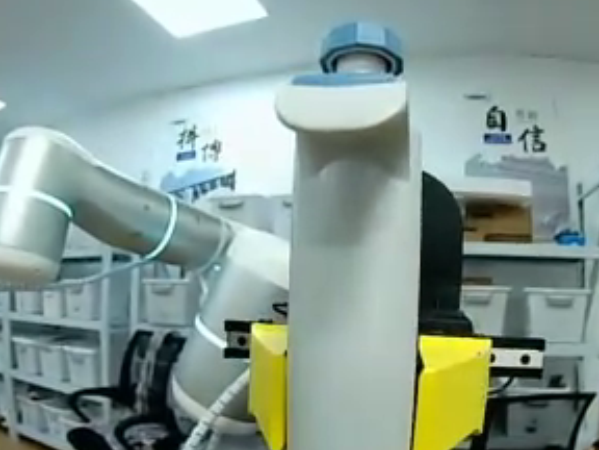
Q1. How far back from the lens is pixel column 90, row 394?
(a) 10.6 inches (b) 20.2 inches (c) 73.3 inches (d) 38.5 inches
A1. c

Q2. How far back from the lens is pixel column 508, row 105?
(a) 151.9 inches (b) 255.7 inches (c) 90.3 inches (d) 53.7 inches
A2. c

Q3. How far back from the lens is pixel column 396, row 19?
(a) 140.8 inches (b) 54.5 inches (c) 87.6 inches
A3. c

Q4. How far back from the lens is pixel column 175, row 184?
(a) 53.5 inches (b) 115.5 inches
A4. b

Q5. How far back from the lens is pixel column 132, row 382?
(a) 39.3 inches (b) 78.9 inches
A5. b

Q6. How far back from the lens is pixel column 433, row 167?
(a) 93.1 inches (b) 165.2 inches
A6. a

